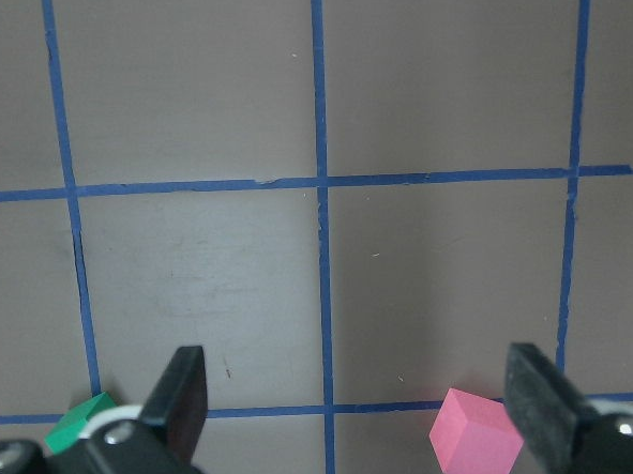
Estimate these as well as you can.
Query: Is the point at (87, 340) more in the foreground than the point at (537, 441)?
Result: no
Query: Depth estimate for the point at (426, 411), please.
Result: about 527 mm
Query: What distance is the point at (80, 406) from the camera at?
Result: about 512 mm
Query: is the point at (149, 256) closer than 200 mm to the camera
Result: no
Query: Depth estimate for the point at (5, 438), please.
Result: about 530 mm
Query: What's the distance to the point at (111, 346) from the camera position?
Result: about 510 mm
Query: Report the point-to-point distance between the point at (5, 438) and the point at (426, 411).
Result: about 445 mm
